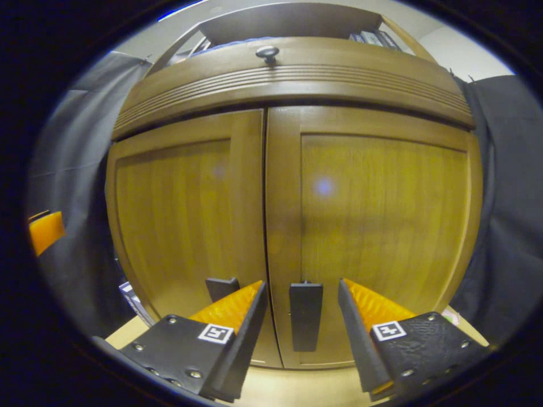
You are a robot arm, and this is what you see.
(1) I'd like the distance from the camera to pixel (x=254, y=155).
Solution: Roughly 15.9 cm.
(2) depth from camera for pixel (x=441, y=225)
Solution: Looks like 13.3 cm.
(3) Along the viewing direction, how far away is pixel (x=332, y=187)?
Solution: It's 15.1 cm away.
(4) Estimate depth: pixel (x=268, y=123).
Solution: Estimated at 15.3 cm.
(5) please estimate depth for pixel (x=397, y=131)
Solution: The camera is 13.0 cm from pixel (x=397, y=131).
(6) How far does pixel (x=436, y=117) lie from the point of view of this shot?
Solution: The camera is 11.9 cm from pixel (x=436, y=117).
(7) Can you tell if pixel (x=218, y=232) is more than 30 cm away from the camera? Yes or no?
Solution: no
